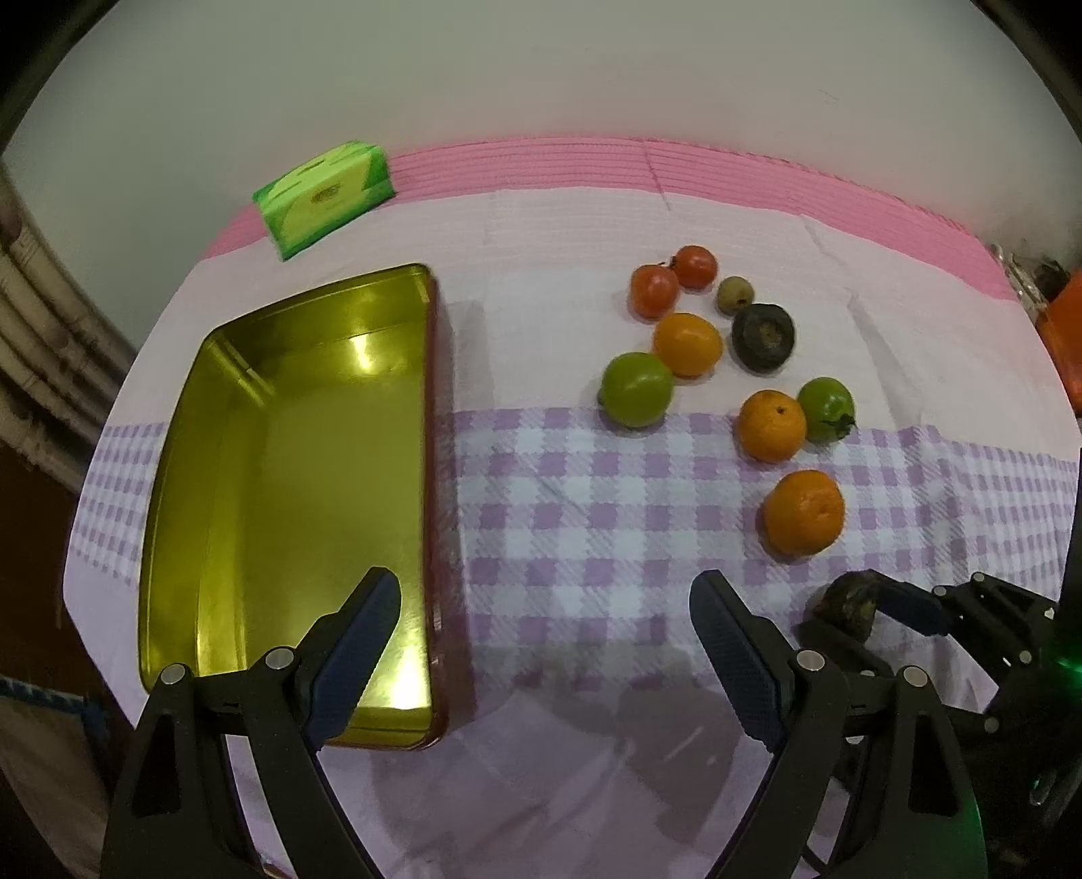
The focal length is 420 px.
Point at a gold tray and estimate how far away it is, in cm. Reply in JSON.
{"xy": [295, 477], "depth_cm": 20.7}
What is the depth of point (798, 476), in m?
0.163
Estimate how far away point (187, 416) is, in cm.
17.4
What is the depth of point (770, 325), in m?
0.205
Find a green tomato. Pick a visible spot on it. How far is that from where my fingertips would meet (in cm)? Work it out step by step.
Where the fingertips would meet: pixel (542, 565), depth ≈ 13.1 cm
Green tomato: pixel (636, 383), depth ≈ 18.6 cm
Ahead = object depth - fingertip depth = 18.6 - 13.1 = 5.5 cm
Right of the fingertips ≈ 4.3 cm
Down from the fingertips ≈ -6.9 cm
Total distance = sqrt(ahead^2 + right^2 + down^2) = sqrt(5.5^2 + 4.3^2 + (-6.9)^2) = 9.8 cm
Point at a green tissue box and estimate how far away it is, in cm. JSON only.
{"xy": [328, 191], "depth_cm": 29.2}
